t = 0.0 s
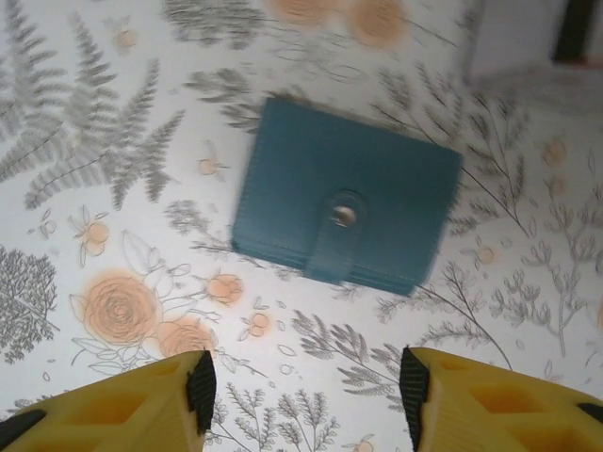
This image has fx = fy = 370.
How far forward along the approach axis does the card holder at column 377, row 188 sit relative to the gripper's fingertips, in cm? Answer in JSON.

{"value_cm": 10.3}

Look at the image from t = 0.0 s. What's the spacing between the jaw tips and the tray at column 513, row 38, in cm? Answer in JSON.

{"value_cm": 18.1}

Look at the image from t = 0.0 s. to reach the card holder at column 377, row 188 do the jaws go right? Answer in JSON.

{"value": true}

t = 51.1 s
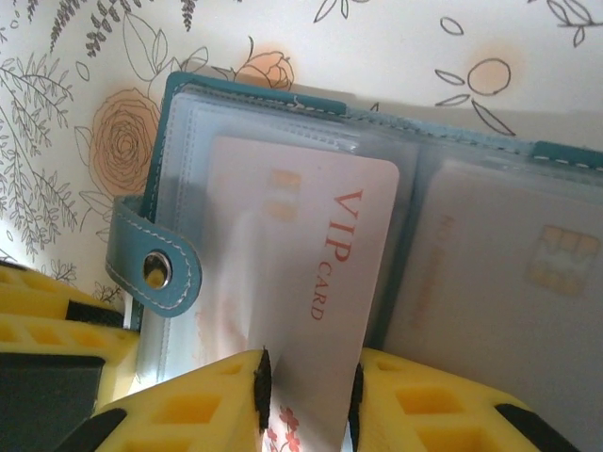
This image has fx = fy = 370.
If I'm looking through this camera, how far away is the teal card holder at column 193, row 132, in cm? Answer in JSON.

{"value_cm": 10.6}

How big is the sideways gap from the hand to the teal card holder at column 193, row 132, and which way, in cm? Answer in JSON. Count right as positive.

{"right_cm": -3.3}

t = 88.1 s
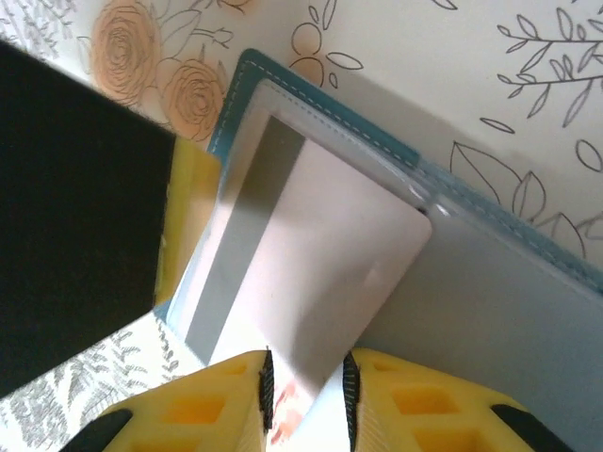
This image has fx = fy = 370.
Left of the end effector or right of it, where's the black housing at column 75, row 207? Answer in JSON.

{"value": "left"}

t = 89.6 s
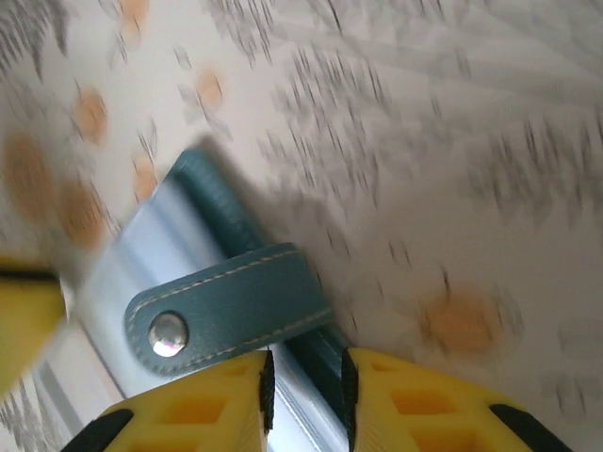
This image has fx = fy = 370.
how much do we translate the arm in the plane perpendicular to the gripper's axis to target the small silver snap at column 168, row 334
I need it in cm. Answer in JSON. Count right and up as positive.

{"right_cm": -3.8, "up_cm": 0.2}

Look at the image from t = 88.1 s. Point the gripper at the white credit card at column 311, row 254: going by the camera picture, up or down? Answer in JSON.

{"value": "up"}

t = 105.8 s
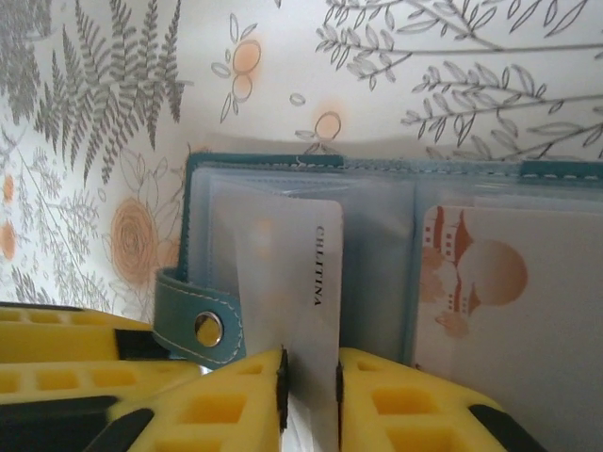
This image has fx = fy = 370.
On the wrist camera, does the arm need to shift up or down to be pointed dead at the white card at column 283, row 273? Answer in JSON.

{"value": "up"}

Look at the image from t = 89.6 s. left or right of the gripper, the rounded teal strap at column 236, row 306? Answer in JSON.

{"value": "left"}

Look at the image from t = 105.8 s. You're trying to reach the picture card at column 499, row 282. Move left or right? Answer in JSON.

{"value": "right"}

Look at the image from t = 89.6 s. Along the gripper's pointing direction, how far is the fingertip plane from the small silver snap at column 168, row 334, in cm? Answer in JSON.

{"value_cm": 0.9}

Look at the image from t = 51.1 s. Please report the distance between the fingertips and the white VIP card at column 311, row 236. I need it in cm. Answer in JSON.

{"value_cm": 3.3}

